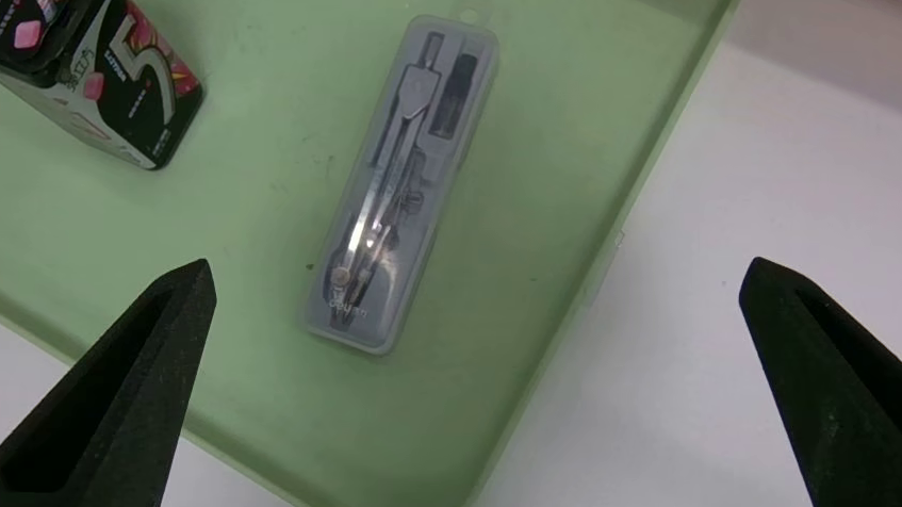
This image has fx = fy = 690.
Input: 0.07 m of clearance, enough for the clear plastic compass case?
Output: yes
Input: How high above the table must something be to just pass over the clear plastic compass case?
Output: 0.017 m
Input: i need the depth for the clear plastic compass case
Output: 0.252 m
